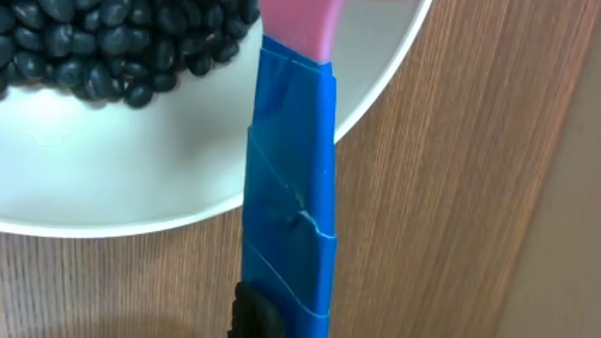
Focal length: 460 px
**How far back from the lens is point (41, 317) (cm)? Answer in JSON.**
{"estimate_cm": 20.6}

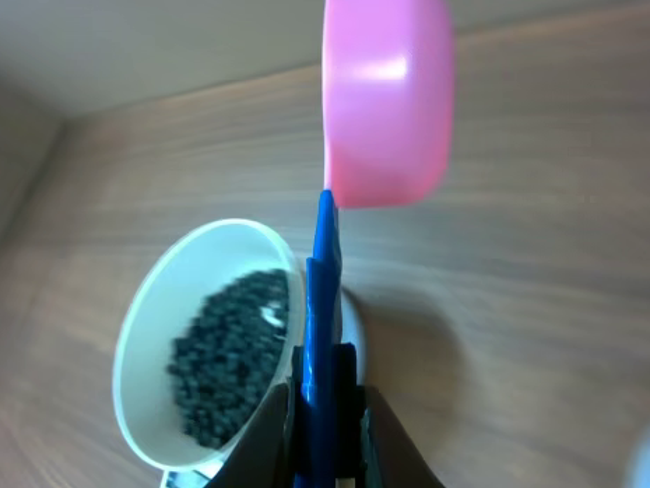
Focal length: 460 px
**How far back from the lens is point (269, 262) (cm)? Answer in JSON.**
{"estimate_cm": 35.8}

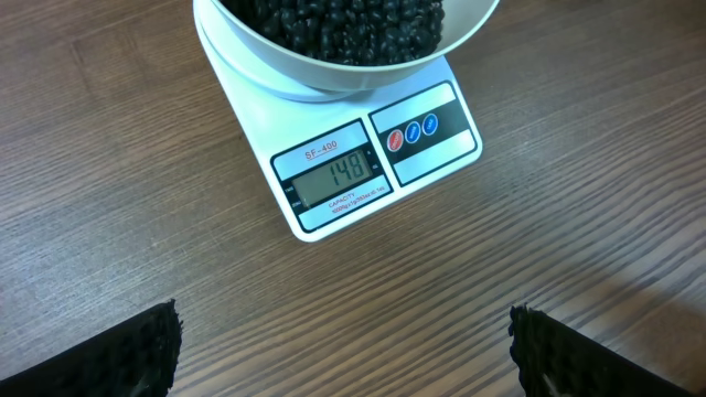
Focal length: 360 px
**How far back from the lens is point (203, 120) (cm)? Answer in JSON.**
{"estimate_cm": 24.8}

